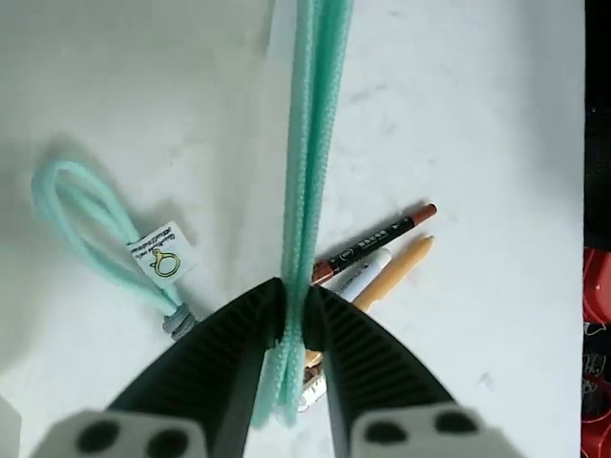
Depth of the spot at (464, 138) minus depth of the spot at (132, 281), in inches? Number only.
4.7

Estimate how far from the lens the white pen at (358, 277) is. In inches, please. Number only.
11.5

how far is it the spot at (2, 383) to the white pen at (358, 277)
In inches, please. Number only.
7.9

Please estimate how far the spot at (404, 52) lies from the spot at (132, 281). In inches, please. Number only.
8.8

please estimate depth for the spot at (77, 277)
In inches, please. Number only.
8.1

